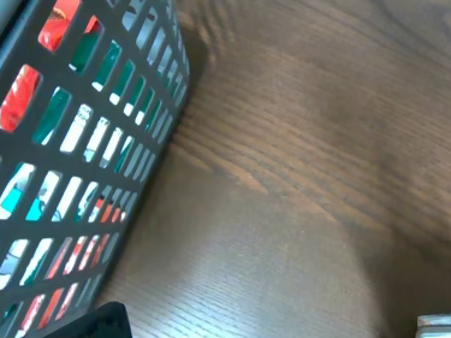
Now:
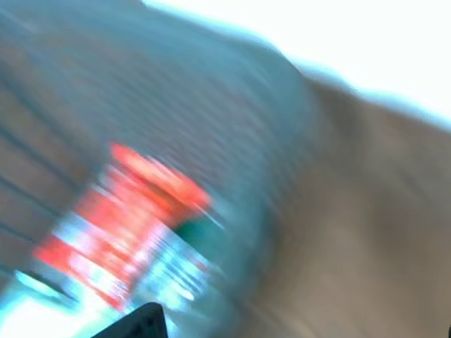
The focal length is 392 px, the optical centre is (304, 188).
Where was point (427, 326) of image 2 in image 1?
[390, 172]
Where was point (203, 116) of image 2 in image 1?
out of view
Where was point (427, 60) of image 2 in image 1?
out of view
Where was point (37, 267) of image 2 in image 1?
out of view
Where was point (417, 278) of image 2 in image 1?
[382, 120]
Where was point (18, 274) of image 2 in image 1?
out of view
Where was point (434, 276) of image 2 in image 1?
[401, 116]
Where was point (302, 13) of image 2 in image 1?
out of view
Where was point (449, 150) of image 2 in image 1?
out of view
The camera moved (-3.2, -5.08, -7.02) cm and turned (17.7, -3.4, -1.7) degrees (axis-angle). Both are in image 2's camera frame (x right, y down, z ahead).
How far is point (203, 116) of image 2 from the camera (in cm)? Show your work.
Match in image 1: out of view, so can't triangulate
Depth ≈ 57.1 cm
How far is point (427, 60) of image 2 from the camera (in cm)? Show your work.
Match in image 1: out of view, so can't triangulate
Depth ≈ 50.0 cm
